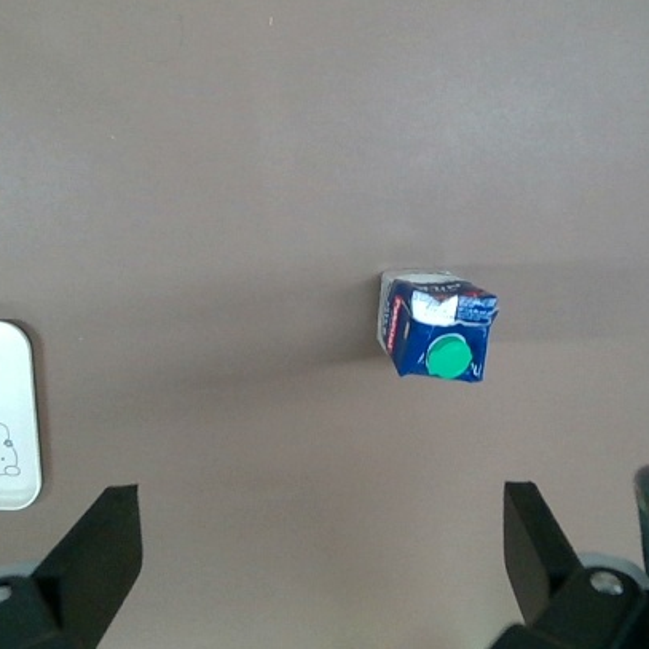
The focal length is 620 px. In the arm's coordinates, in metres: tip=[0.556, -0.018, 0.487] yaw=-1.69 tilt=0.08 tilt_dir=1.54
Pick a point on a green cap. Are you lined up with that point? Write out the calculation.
Green cap: at (448, 357)
Spot straight below the gripper: (387, 267)
Offset right in the picture ≈ 0.053 m
Offset up in the picture ≈ -0.044 m
Picture right, in the arm's axes = (cos(yaw), sin(yaw)) = (cos(-1.69), sin(-1.69)) = (-0.119, -0.993)
Picture up, in the arm's axes = (-sin(yaw), cos(yaw)) = (0.993, -0.119)
Move = offset right × picture right + offset up × picture up = 0.053 × (-0.119, -0.993) + (-0.044) × (0.993, -0.119) = (-0.050, -0.047) m
Target = tip + move = (0.556, -0.018) + (-0.050, -0.047) = (0.506, -0.065) m
Distance to move = √((-0.050)² + (-0.047)²) = 0.069 m
Lined up (within 0.02 m)? 0.069 ≥ 0.02, so no
